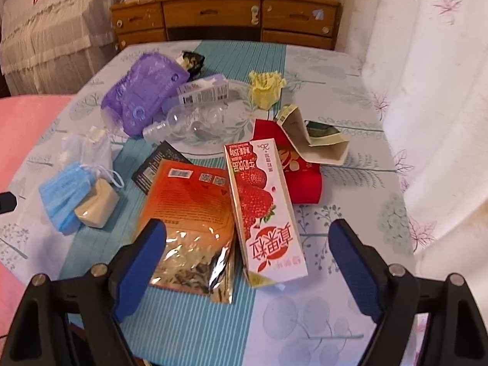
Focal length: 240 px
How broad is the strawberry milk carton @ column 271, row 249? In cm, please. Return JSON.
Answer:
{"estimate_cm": 5.1}
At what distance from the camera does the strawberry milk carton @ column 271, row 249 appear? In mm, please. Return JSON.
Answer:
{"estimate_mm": 190}
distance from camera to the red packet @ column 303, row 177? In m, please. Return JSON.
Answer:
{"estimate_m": 0.260}
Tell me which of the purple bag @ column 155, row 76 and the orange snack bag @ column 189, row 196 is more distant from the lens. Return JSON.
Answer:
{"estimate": "purple bag"}
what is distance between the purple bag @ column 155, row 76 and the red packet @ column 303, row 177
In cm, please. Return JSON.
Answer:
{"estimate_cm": 26.0}
